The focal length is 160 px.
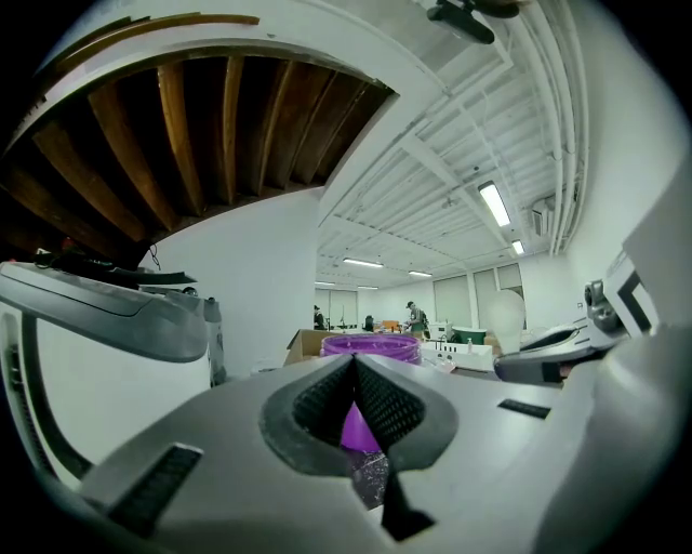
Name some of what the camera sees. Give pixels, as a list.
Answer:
- bucket (373, 346)

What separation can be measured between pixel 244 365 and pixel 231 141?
1681 millimetres

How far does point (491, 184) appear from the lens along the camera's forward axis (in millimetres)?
1231

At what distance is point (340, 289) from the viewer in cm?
515.8

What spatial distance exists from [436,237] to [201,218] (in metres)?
3.716

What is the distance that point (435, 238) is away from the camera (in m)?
3.212

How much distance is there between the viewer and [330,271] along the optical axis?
14.904 ft

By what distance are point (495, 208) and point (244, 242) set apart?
2.793 meters

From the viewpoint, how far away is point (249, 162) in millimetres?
947

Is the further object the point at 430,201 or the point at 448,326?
the point at 448,326

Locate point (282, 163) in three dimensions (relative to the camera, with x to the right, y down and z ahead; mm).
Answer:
(-567, -930, 1157)

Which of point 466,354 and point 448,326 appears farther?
point 448,326

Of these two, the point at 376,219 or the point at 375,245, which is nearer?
the point at 376,219

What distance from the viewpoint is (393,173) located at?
170.0cm

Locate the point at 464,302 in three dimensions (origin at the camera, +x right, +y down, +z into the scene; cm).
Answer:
(343.0, 83.5, 431.6)

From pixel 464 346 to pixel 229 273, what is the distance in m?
3.516

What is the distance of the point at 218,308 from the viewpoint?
88.1 cm

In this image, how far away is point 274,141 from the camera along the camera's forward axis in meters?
0.936
